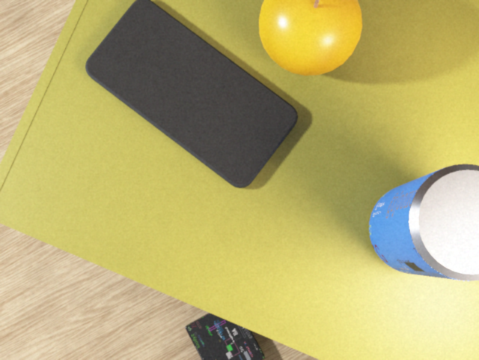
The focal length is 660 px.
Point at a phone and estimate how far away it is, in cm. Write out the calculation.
Location: (191, 92)
Edge pixels: (111, 30), (272, 153)
Size in the image = √((272 - 111)² + (153 - 30)²) = 203 px
Actual size ≈ 15.3 cm
Depth = focal length × actual size / size in the image = 660 × 15.3 / 203 = 49.7 cm
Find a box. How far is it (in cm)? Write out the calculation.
Location: (223, 340)
Edge pixels: (189, 336), (254, 336)
Size in the image = 254 - 189 = 65 px
Actual size ≈ 8.4 cm
Depth = focal length × actual size / size in the image = 660 × 8.4 / 65 = 85.3 cm
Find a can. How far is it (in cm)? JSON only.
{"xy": [431, 225], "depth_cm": 36.6}
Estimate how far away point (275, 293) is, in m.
0.482
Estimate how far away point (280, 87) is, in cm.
49.9
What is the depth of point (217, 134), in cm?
48.6
